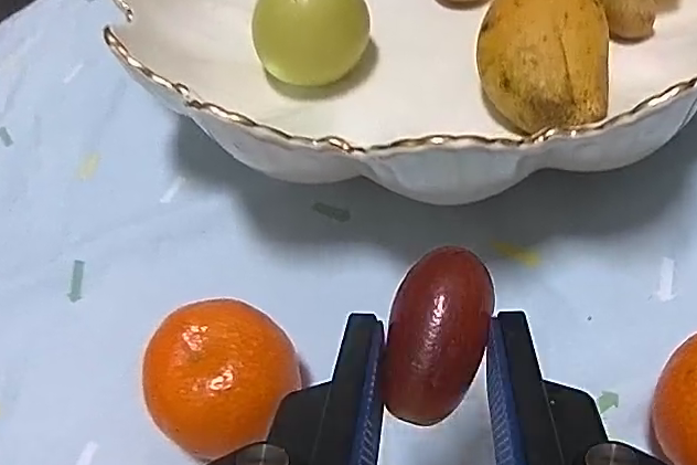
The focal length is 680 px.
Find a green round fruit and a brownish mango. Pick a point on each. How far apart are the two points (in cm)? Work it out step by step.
Green round fruit: at (309, 24), depth ~ 24.8 cm
Brownish mango: at (542, 52), depth ~ 22.9 cm
Gap in the image plane ~ 8.5 cm
Depth gap = 24.8 - 22.9 = 1.9 cm
Total distance = sqrt(gap in the image plane**2 + depth gap**2) = sqrt(8.5**2 + 1.9**2) = 8.7 cm
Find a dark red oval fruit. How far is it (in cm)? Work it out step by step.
Pixel: (439, 334)
Opposite edges: (420, 426), (453, 246)
Size in pixels = sqrt((453 - 420)**2 + (426 - 246)**2) = 183 px
True size ~ 3.4 cm
Depth = focal length * true size / size in pixels = 680 * 3.4 / 183 = 12.6 cm
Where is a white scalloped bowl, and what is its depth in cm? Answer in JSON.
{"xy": [442, 173], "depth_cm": 17.5}
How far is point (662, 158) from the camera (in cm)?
23.3
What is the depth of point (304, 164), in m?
0.191
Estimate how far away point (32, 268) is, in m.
0.225
